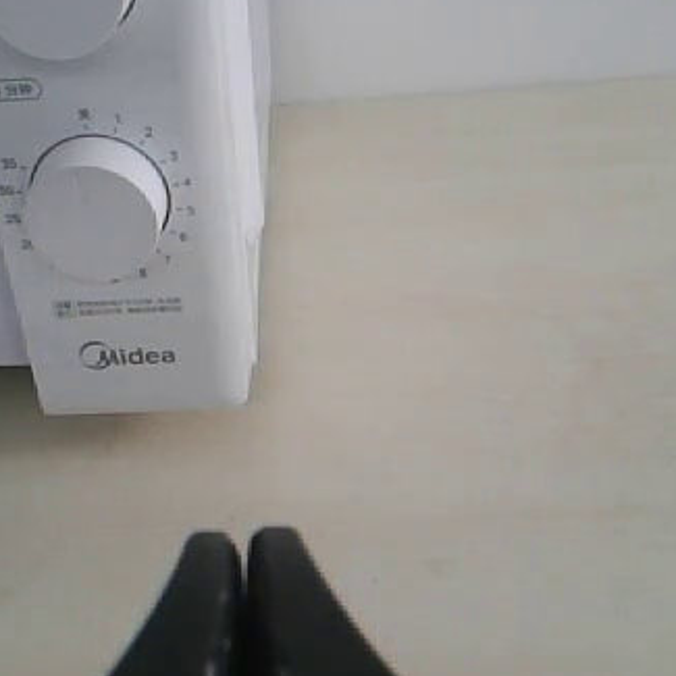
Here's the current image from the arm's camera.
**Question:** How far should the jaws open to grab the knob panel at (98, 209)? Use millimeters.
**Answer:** 43

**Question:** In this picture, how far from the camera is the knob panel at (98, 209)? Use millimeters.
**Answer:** 320

